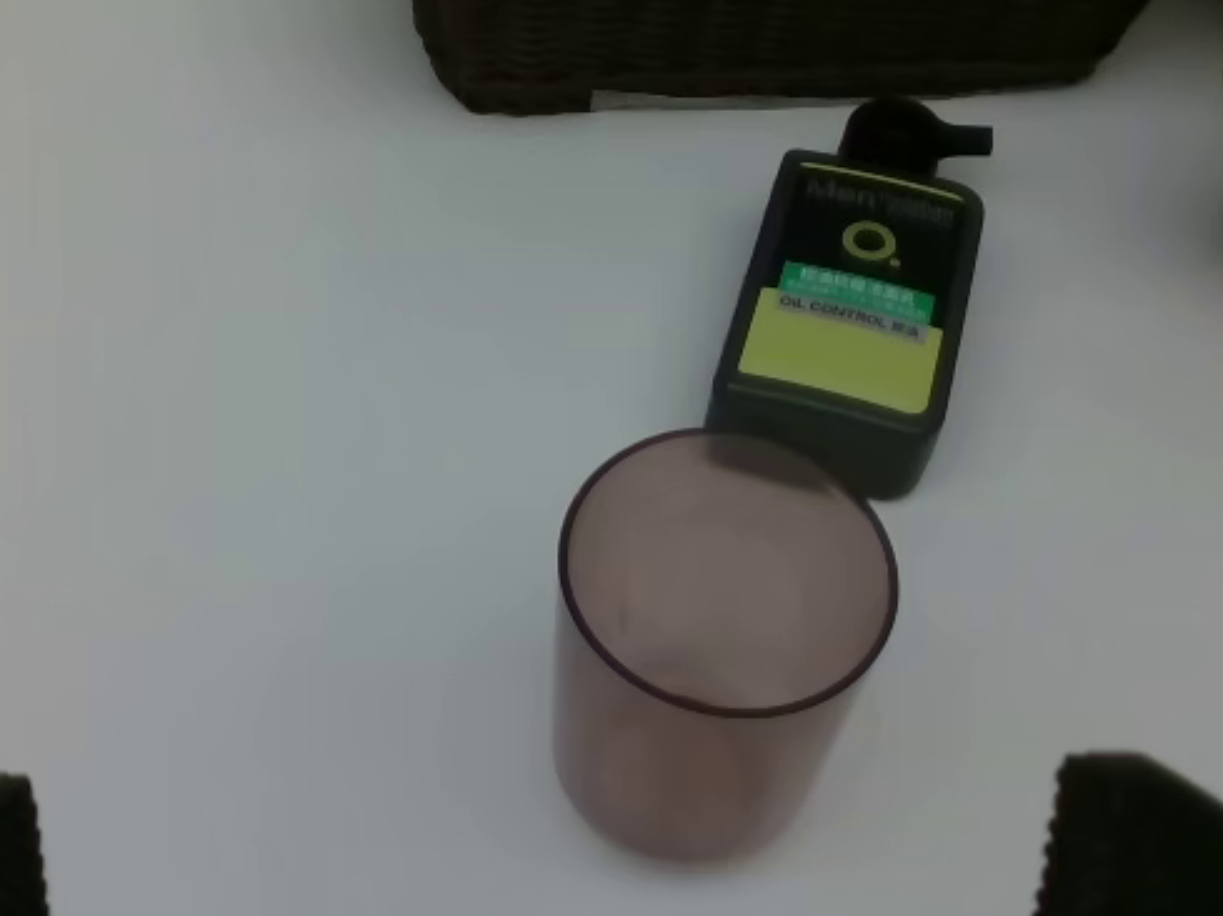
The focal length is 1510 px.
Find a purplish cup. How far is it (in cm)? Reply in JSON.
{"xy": [719, 671], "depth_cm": 39.0}
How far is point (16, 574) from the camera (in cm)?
42.4
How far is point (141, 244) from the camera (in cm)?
49.7
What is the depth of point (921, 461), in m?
0.422
